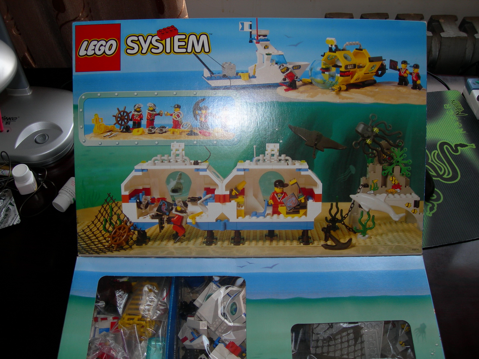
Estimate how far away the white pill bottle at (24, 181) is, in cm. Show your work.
Edges: (19, 164), (29, 193)
Real size ≈ 4.6 cm
Size in pixels = √((29 - 19)² + (193 - 164)²) = 31 px
Focal length ≈ 530 px
Distance = focal length × real size / size in pixels = 530 × 4.6 / 31 = 78.6 cm
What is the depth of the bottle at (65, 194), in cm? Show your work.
Edges: (74, 178), (52, 205)
Real size ≈ 5.1 cm
Size in pixels = √((74 - 52)² + (205 - 178)²) = 35 px
Distance = focal length × real size / size in pixels = 530 × 5.1 / 35 = 77.2 cm
